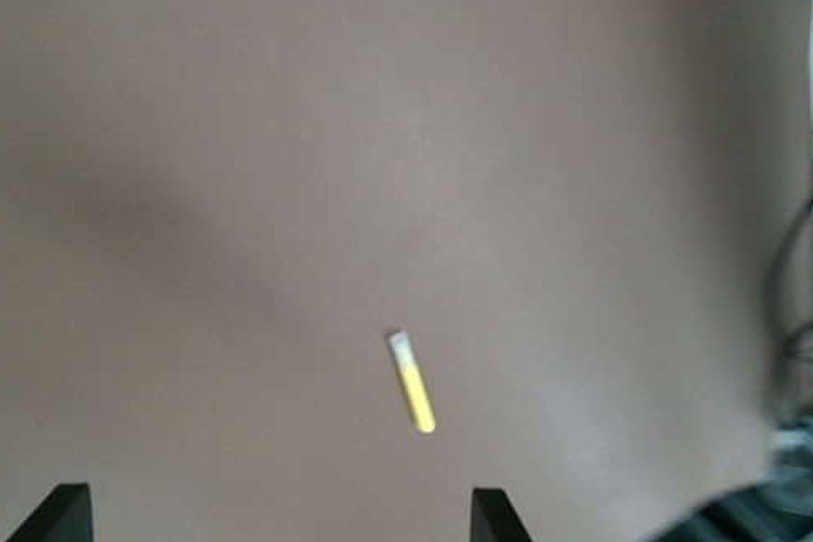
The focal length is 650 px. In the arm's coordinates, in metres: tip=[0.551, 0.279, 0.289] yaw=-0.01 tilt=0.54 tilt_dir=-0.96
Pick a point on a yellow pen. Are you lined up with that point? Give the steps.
Yellow pen: at (414, 380)
Where the gripper would land: (152, 131)
Error right in the picture ~ 0.199 m
Error up in the picture ~ -0.263 m
Picture right, in the arm's axes = (cos(yaw), sin(yaw)) = (cos(-0.01), sin(-0.01)) = (1.000, -0.010)
Picture up, in the arm's axes = (-sin(yaw), cos(yaw)) = (0.010, 1.000)
Move = error right * picture right + error up * picture up = 0.199 * (1.000, -0.010) + (-0.263) * (0.010, 1.000) = (0.196, -0.265) m
Target = tip + move = (0.551, 0.279) + (0.196, -0.265) = (0.747, 0.014) m
Distance to move = sqrt(0.196**2 + (-0.265)**2) = 0.330 m
Lined up (within 0.02 m)? 0.330 >= 0.02, so no
